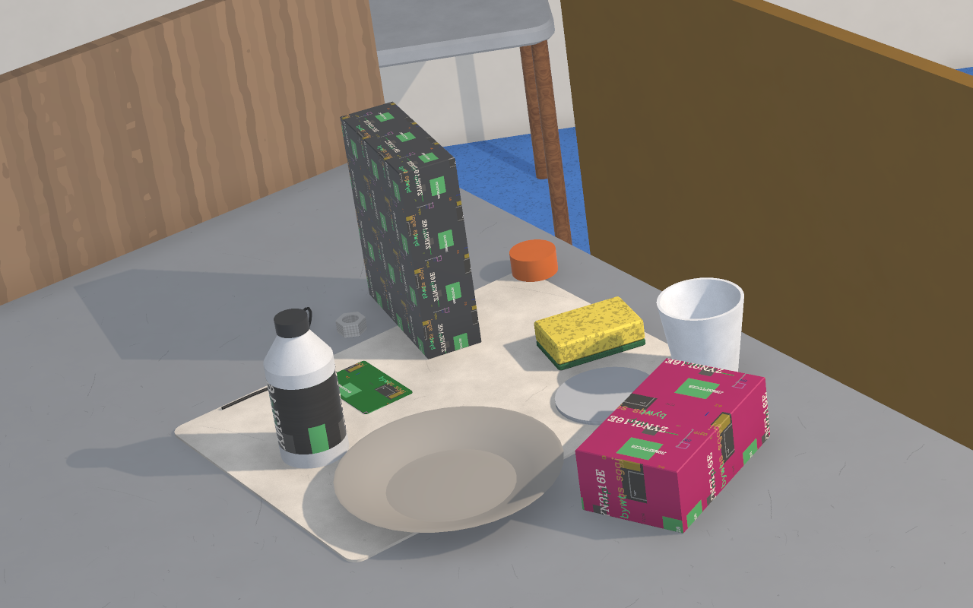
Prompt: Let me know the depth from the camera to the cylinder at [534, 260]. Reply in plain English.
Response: That's 2.54 m.

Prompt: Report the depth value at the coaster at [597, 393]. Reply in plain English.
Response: I'd estimate 2.34 m.

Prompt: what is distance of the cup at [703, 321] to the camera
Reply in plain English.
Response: Its depth is about 2.28 m.

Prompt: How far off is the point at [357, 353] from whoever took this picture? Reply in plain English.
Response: Somewhere near 2.47 m.

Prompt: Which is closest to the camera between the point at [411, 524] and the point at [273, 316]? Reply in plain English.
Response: The point at [411, 524] is nearer.

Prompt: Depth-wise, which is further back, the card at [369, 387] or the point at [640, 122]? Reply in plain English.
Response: It would be the point at [640, 122].

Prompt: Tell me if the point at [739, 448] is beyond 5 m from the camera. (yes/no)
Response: No.

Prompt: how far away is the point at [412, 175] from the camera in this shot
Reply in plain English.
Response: Somewhere near 2.35 m.

